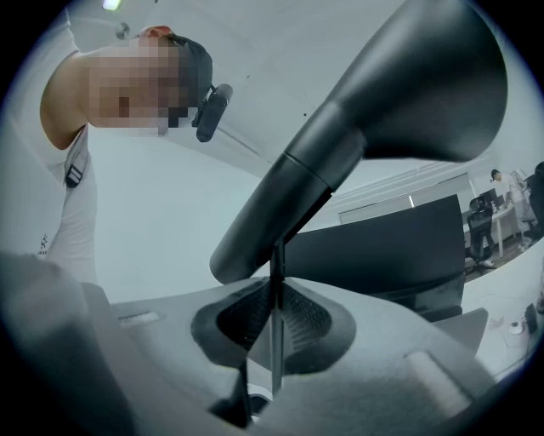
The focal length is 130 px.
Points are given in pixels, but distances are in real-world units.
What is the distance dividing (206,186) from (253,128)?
1725mm

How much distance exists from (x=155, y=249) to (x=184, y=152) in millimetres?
1274

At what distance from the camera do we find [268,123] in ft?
7.46

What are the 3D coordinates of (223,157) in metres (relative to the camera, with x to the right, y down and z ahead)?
(-0.872, -1.041, 2.086)

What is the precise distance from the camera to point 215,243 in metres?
1.41

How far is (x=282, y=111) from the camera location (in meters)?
2.02

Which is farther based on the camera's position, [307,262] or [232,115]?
[232,115]

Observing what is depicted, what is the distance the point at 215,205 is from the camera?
1.58 metres

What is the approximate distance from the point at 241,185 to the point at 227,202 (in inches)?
18.52

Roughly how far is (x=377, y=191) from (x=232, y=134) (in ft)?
11.45

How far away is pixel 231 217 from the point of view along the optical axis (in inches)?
67.84

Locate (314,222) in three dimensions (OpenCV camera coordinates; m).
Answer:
(1.145, 0.167, 3.415)

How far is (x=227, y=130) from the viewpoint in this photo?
226.8 cm

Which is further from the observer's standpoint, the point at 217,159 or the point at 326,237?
the point at 217,159

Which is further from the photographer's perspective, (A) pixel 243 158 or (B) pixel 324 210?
(B) pixel 324 210

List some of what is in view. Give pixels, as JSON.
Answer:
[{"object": "thin pole", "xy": [278, 273]}]

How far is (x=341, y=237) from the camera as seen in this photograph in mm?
369

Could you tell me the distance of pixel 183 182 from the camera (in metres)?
1.30
